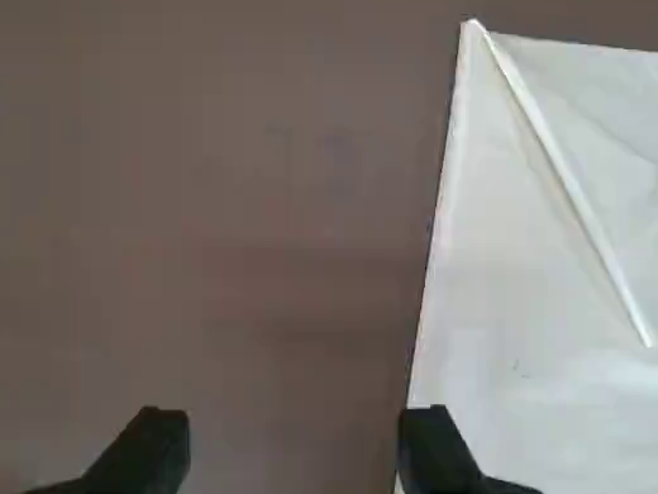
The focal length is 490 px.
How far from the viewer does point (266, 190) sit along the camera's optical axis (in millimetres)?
591

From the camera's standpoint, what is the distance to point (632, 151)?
57.5 centimetres

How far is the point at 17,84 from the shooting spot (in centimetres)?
58.1

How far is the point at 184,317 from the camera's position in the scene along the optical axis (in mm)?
613

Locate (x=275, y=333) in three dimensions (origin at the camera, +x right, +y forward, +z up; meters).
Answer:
(-0.068, 0.616, -0.110)

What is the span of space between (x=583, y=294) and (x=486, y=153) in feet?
0.704

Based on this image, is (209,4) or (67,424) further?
(67,424)

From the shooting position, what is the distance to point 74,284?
60.9cm

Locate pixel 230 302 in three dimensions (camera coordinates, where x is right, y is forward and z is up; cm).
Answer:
(-12.3, 61.0, -6.9)

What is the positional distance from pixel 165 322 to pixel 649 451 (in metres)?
0.656

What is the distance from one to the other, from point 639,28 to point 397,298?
1.349 feet

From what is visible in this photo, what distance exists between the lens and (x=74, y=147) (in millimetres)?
587

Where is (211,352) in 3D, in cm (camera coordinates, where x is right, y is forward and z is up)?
(-14.9, 62.0, -13.5)

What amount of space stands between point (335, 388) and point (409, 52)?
416 mm

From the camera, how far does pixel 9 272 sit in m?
0.607

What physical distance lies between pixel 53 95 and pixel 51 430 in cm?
42.6

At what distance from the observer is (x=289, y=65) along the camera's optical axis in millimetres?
570

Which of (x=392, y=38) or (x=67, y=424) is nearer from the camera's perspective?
(x=392, y=38)

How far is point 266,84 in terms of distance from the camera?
57.3 centimetres

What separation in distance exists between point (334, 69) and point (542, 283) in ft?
1.179
